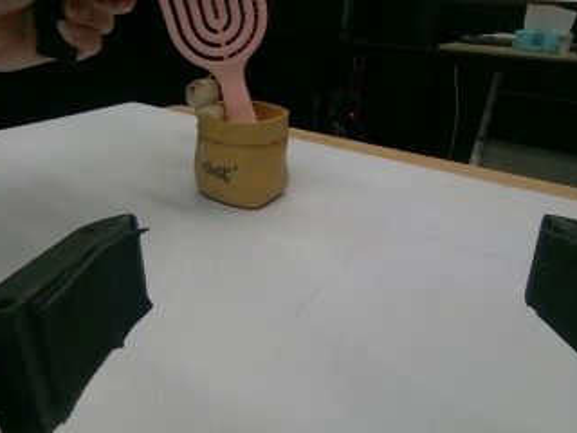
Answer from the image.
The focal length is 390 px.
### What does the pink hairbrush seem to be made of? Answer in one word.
Plastic

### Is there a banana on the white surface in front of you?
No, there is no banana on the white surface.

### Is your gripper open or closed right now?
It is open.

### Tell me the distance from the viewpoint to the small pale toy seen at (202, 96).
12.3 inches

